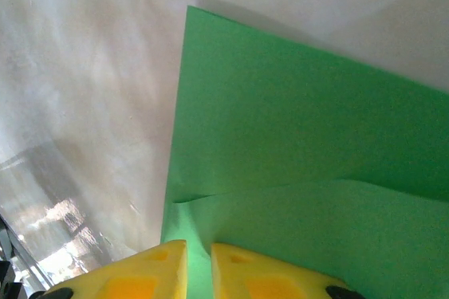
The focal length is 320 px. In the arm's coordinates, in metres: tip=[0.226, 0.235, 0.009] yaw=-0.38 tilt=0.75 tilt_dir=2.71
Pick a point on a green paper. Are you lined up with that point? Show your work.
Green paper: at (293, 150)
Spot straight below the gripper: (208, 254)
Error right in the picture ≈ 0.022 m
Error up in the picture ≈ 0.041 m
Picture right, in the arm's axes = (cos(yaw), sin(yaw)) = (cos(-0.38), sin(-0.38)) = (0.929, -0.371)
Picture up, in the arm's axes = (-sin(yaw), cos(yaw)) = (0.371, 0.929)
Move = error right × picture right + error up × picture up = 0.022 × (0.929, -0.371) + 0.041 × (0.371, 0.929) = (0.036, 0.030) m
Target = tip + move = (0.226, 0.235) + (0.036, 0.030) = (0.262, 0.265) m
Length of the move = √(0.036² + 0.030²) = 0.047 m
Lined up (within 0.02 m)? 0.047 ≥ 0.02, so no
